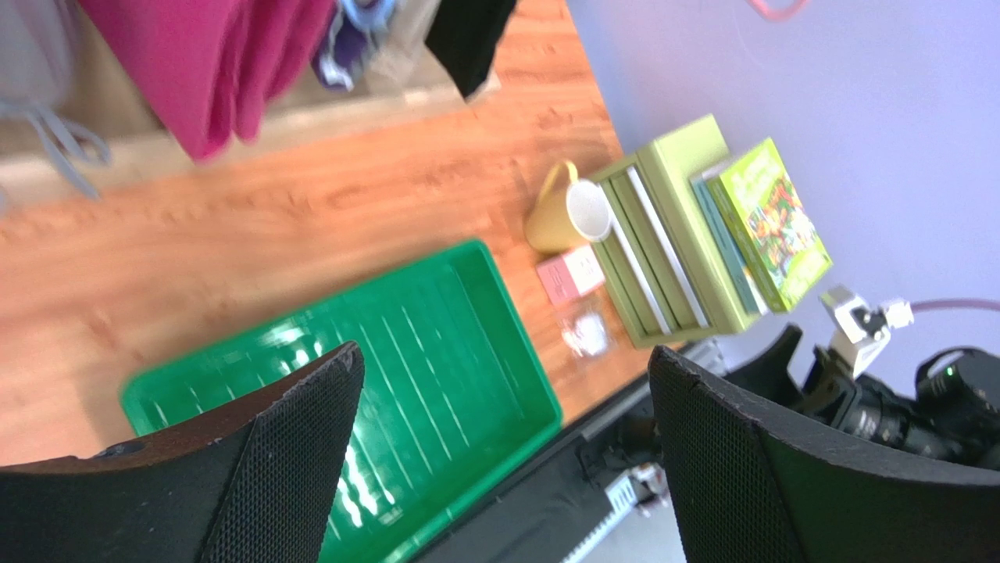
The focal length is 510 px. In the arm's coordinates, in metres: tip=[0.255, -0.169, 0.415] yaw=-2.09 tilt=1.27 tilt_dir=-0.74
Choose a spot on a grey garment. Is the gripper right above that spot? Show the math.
Grey garment: pixel (40, 28)
Going straight down, the gripper lands at: (250, 417)
Offset right in the picture ≈ -0.178 m
Offset up in the picture ≈ 0.213 m
Picture right, in the arm's axes = (cos(yaw), sin(yaw)) = (cos(-2.09), sin(-2.09)) = (-0.496, -0.868)
Picture up, in the arm's axes = (-sin(yaw), cos(yaw)) = (0.868, -0.496)
Move = offset right * picture right + offset up * picture up = -0.178 * (-0.496, -0.868) + 0.213 * (0.868, -0.496) = (0.273, 0.049) m
Goal = tip + move = (0.255, -0.169) + (0.273, 0.049) = (0.528, -0.120) m
Length of the move = sqrt(0.273^2 + 0.049^2) = 0.277 m
Lined up (within 0.02 m)? 0.277 >= 0.02, so no
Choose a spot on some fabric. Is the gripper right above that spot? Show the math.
Fabric: pixel (459, 49)
Going straight down, the gripper lands at: (250, 417)
Offset right in the picture ≈ 0.104 m
Offset up in the picture ≈ 0.345 m
Picture right, in the arm's axes = (cos(yaw), sin(yaw)) = (cos(-2.09), sin(-2.09)) = (-0.496, -0.868)
Picture up, in the arm's axes = (-sin(yaw), cos(yaw)) = (0.868, -0.496)
Move = offset right * picture right + offset up * picture up = 0.104 * (-0.496, -0.868) + 0.345 * (0.868, -0.496) = (0.248, -0.261) m
Goal = tip + move = (0.255, -0.169) + (0.248, -0.261) = (0.503, -0.430) m
Length of the move = sqrt(0.248^2 + (-0.261)^2) = 0.360 m
Lined up (within 0.02 m)? 0.360 >= 0.02, so no
